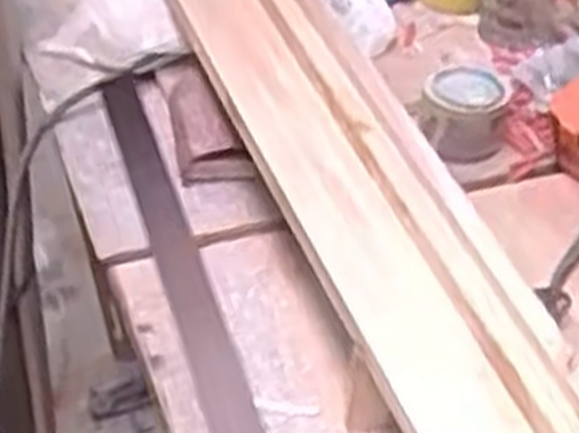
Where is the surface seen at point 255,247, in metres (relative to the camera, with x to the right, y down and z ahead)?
(-0.026, 0.024, 0.937)

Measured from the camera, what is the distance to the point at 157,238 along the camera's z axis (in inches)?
38.55

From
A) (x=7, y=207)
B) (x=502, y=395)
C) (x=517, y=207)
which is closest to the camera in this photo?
(x=502, y=395)

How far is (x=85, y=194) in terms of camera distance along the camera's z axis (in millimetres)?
1008

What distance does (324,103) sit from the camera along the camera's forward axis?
0.896 meters

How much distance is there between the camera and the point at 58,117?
106.2cm

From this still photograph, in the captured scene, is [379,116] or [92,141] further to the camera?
[92,141]

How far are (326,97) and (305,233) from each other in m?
0.117

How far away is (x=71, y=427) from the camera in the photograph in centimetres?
180.4

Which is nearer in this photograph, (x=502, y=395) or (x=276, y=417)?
(x=502, y=395)

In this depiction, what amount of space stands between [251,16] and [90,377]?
97.8cm

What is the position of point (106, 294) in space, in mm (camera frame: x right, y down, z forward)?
(-138, 59, 932)

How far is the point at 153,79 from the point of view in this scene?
106.1cm

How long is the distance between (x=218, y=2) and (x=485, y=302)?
391mm

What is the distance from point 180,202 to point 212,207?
29mm

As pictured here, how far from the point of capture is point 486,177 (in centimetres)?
101.3

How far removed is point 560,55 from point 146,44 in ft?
1.190

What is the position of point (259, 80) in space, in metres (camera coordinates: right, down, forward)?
(-0.023, -0.101, 0.919)

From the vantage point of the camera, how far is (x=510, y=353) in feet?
2.384

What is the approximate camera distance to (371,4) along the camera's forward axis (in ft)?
3.684

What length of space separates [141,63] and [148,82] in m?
0.019

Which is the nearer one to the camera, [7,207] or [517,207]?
[517,207]

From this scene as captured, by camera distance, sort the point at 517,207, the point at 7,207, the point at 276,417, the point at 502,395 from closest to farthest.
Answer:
the point at 502,395, the point at 276,417, the point at 517,207, the point at 7,207
